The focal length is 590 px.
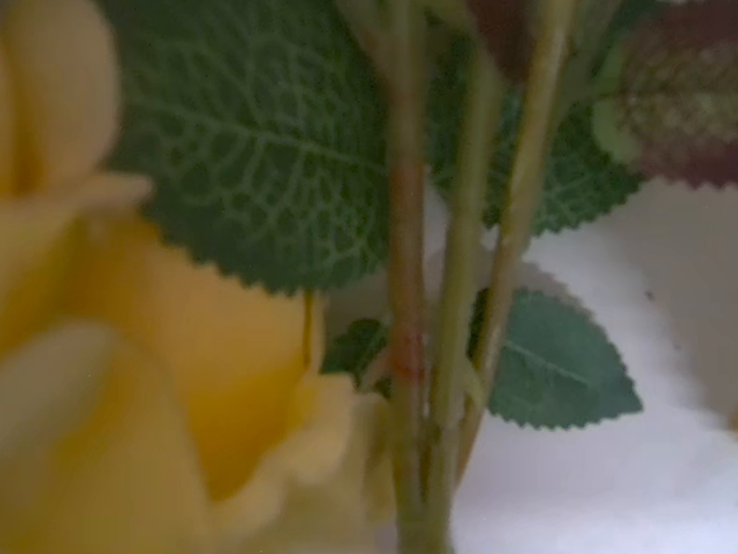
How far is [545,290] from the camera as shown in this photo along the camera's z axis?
0.271ft

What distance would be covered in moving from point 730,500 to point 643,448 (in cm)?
1.7

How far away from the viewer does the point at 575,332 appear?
83 millimetres

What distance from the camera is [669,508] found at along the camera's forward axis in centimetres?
8.8

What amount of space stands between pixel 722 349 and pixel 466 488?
0.043m

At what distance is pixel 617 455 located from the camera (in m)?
0.087

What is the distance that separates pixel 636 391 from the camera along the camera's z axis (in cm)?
8.5

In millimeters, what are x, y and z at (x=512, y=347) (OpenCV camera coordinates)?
(21, 10, 84)

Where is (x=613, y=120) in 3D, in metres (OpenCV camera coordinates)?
(0.031, -0.018, 0.072)

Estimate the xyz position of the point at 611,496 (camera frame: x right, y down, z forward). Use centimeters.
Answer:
(3.8, 3.2, 8.9)

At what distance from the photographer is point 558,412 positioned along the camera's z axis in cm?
8.6

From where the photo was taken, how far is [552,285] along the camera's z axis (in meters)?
0.083

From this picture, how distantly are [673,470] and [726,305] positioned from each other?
0.083 ft

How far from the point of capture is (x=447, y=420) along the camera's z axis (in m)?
0.080

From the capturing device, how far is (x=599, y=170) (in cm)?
7.6
